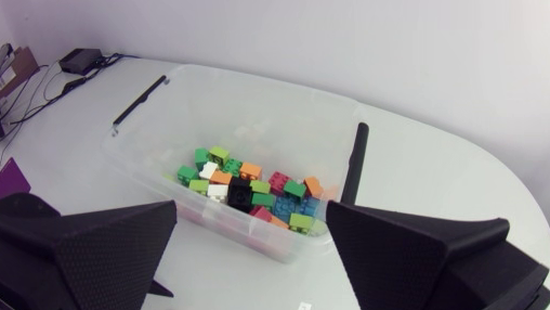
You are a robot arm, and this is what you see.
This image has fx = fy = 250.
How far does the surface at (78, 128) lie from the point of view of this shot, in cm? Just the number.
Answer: 51.0
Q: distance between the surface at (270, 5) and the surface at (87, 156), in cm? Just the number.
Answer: 54.4
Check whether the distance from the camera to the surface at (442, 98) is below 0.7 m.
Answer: Yes
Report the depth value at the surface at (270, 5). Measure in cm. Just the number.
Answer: 47.1
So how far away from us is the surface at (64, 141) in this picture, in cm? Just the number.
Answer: 48.0
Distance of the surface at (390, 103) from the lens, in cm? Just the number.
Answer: 54.4
